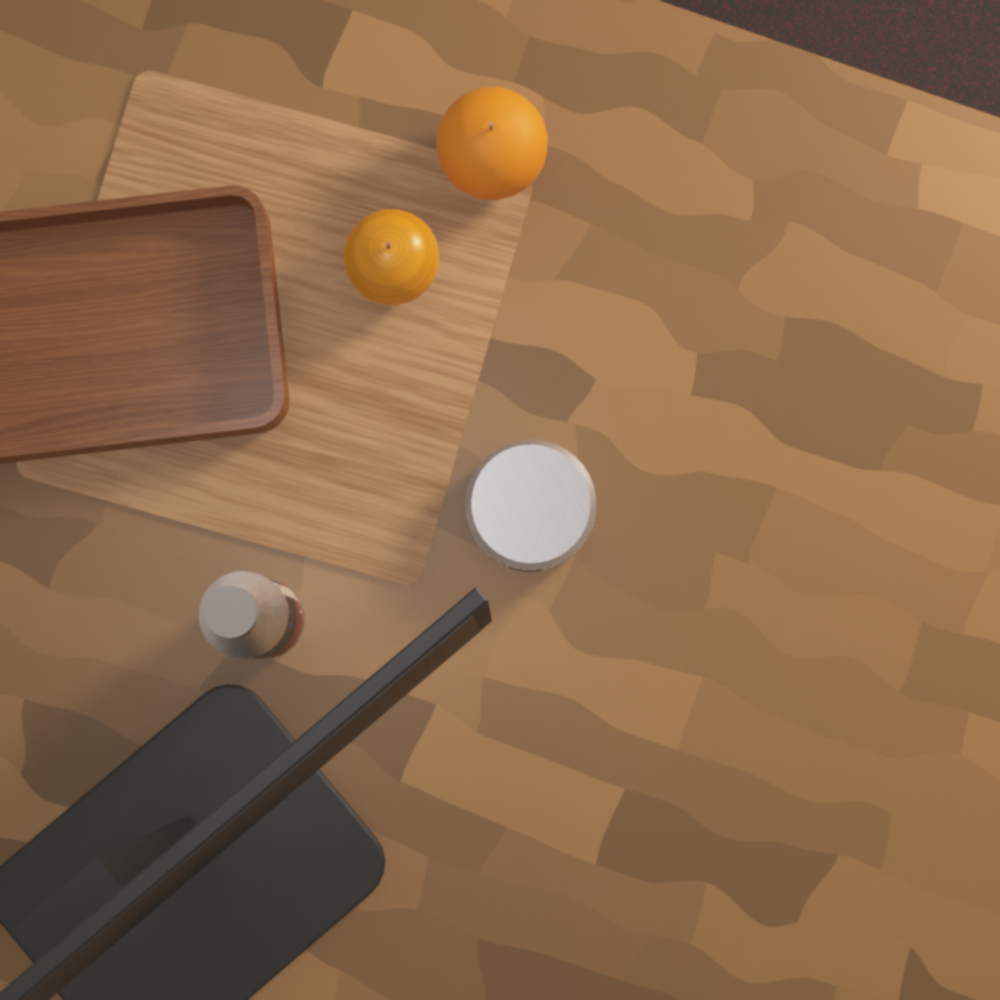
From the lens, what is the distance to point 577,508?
1172 millimetres

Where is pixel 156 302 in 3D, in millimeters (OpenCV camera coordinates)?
(-230, -132, 1215)

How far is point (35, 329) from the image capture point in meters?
1.214

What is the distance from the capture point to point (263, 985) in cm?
117.0

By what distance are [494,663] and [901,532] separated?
0.284 metres

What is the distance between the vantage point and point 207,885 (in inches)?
46.24

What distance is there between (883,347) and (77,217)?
1.789 feet

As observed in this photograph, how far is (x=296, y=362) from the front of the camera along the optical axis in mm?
1214

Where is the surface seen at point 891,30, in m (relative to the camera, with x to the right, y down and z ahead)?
(0.419, -0.502, 1.941)

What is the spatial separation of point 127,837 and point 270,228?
413 millimetres

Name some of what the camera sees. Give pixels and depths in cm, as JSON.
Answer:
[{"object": "can", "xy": [530, 505], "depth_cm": 117.2}]

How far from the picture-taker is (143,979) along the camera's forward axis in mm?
1169

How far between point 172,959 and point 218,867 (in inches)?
2.57

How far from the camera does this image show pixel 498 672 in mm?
1197

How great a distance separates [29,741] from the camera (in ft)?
3.915
